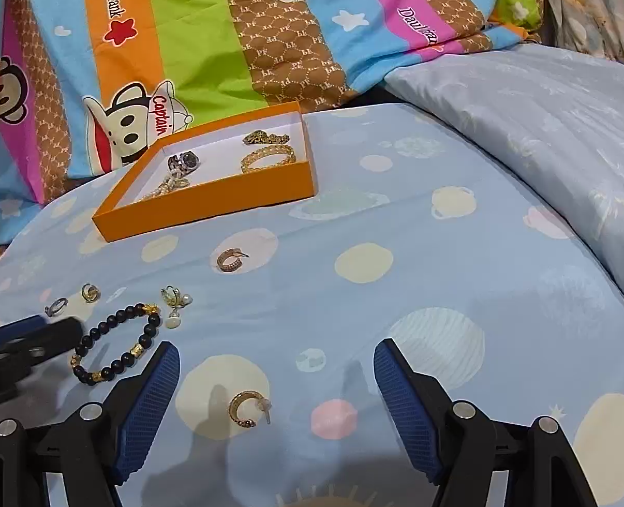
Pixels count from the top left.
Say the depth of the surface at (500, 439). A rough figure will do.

6 cm

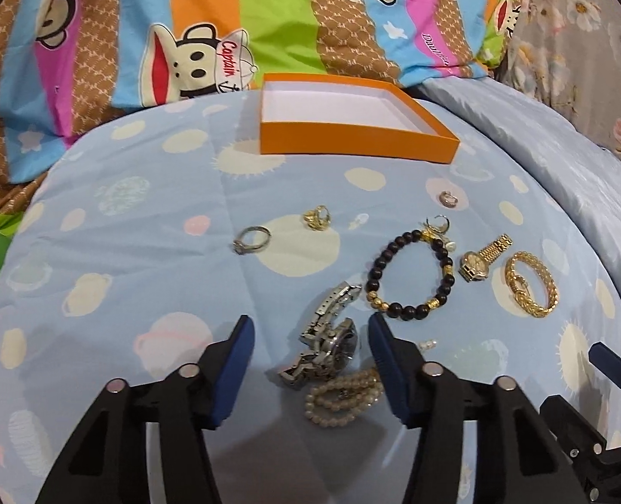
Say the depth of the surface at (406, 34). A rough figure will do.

44 cm

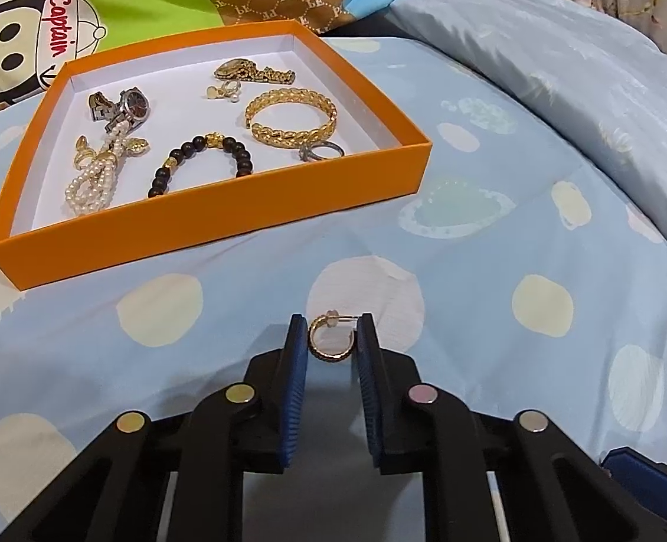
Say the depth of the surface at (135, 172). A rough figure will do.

17 cm

